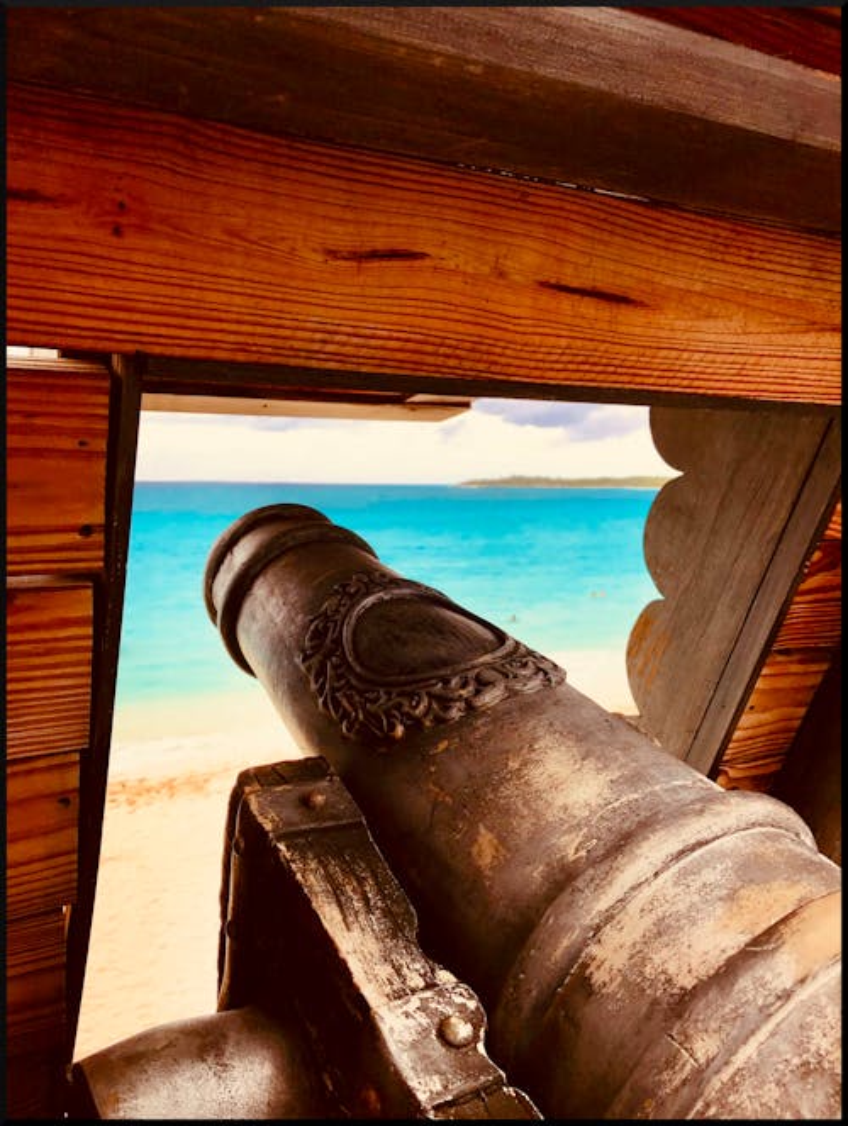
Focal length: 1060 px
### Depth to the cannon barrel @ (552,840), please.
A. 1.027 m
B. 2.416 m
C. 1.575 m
A

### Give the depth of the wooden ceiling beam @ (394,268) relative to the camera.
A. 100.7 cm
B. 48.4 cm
A

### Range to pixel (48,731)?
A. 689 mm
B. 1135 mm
B

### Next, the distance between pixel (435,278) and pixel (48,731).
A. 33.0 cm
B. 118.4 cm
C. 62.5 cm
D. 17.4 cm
C

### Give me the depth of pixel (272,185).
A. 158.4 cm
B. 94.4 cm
B

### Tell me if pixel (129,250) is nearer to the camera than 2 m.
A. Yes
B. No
A

